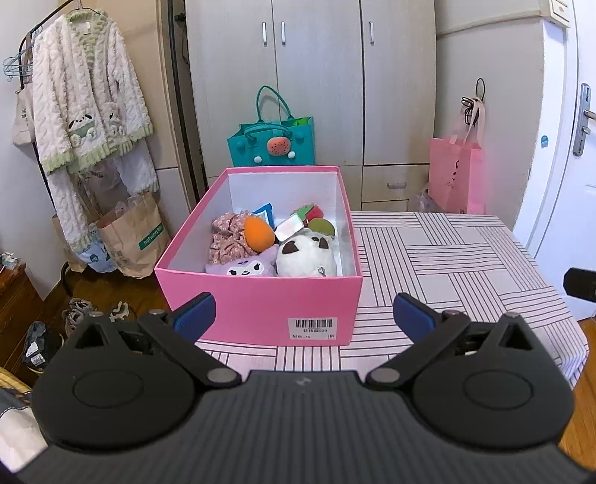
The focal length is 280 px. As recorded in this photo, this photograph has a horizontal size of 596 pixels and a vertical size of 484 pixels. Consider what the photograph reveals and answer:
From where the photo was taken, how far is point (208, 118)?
104.5 cm

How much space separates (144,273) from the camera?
1.128m

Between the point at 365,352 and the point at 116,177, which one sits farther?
the point at 116,177

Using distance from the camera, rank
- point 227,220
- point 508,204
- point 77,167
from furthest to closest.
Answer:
point 77,167, point 508,204, point 227,220

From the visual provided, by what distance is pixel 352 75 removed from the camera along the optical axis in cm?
99.4

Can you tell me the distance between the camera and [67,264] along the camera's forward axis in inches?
47.11

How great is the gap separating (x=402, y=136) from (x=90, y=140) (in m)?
1.293

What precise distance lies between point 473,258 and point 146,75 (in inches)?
53.07

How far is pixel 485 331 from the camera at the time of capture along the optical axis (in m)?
0.076

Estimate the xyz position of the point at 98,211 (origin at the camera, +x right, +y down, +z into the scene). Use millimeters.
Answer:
(-1197, -107, 1320)

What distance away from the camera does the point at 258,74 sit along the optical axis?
3.179ft

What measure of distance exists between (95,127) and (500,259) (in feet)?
4.142

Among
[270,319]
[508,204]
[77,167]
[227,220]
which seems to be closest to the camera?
[270,319]

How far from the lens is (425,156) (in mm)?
1201

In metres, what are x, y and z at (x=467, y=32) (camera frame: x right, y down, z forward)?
(0.625, -0.741, 0.702)

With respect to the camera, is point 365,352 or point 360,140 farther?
point 360,140

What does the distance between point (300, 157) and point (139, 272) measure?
0.892 meters

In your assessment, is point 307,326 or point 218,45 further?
point 218,45

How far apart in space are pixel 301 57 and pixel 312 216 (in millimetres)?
807

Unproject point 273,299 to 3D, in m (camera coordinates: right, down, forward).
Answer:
(-0.026, 0.065, 0.253)

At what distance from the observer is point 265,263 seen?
364mm

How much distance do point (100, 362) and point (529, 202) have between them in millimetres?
893

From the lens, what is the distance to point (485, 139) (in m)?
0.757
